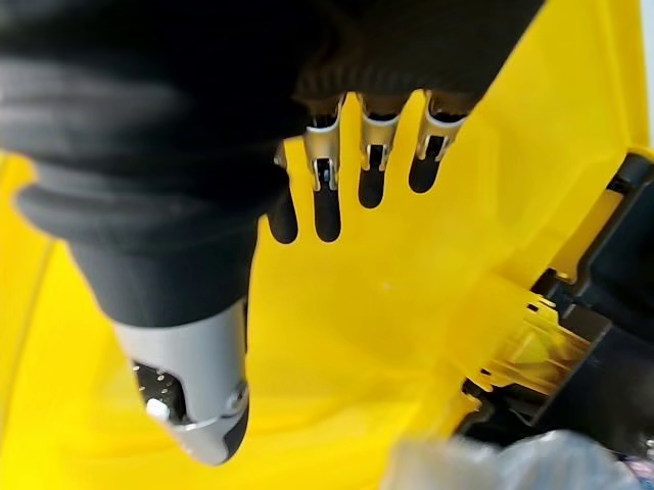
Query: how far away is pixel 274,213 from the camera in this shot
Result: 6 inches
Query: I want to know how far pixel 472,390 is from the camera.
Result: 12 inches
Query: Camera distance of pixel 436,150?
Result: 5 inches
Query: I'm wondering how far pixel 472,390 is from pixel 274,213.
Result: 10 inches
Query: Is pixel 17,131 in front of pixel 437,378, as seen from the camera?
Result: yes
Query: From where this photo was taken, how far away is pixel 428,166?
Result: 6 inches
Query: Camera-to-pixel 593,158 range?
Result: 11 inches
